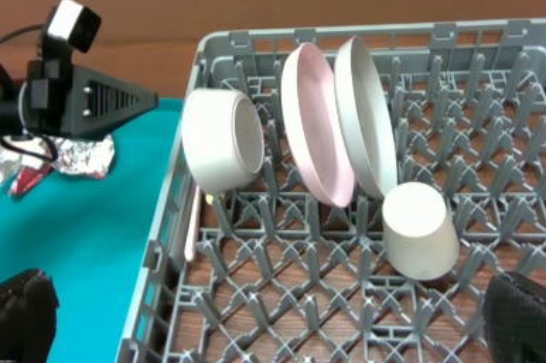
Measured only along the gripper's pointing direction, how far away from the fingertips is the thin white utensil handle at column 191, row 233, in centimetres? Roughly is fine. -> 35 centimetres
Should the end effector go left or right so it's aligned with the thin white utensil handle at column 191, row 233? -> left
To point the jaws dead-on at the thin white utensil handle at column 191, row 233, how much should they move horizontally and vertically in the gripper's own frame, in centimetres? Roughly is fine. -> 9 centimetres to the left; 26 centimetres down
